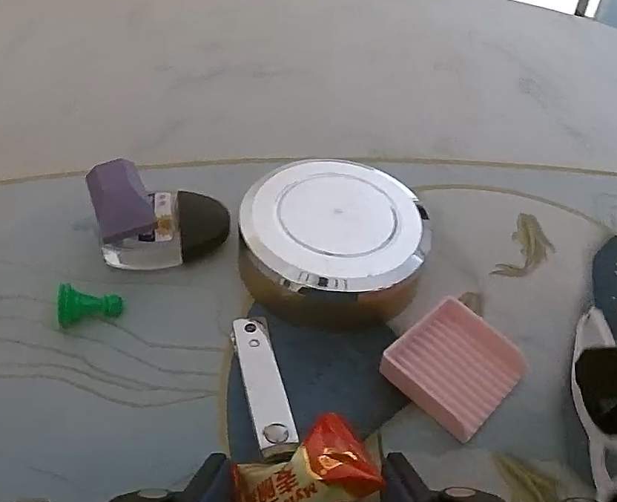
Prompt: which one closer to camera, the candy at (305, 494) or the table at (238, 63)?
Response: the candy

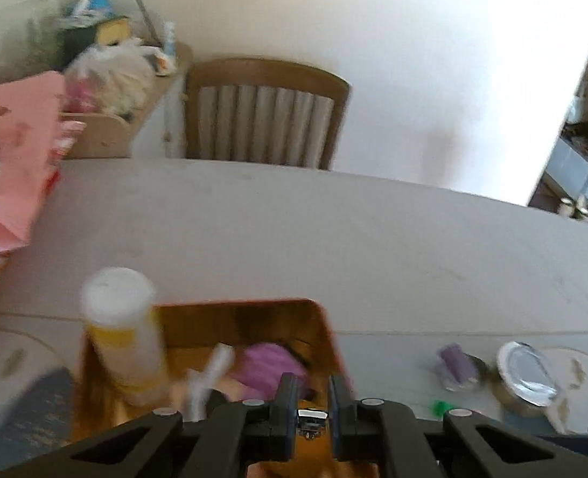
Prompt: which one closer to camera, the wooden chair at (263, 115) or the box at (322, 327)?
Response: the box

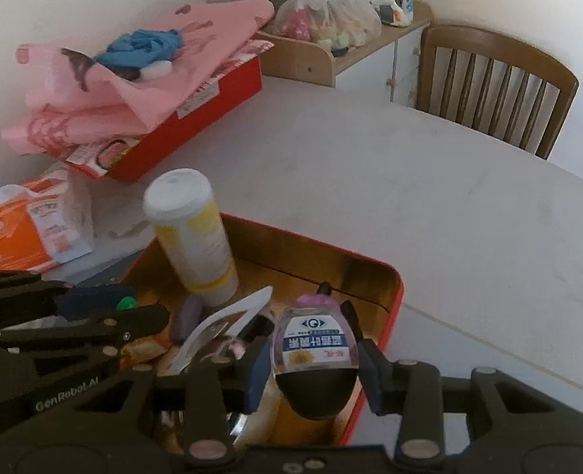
Prompt: which one closer to camera, the low wooden cabinet at (352, 57) or the spot at (444, 117)?
Response: the low wooden cabinet at (352, 57)

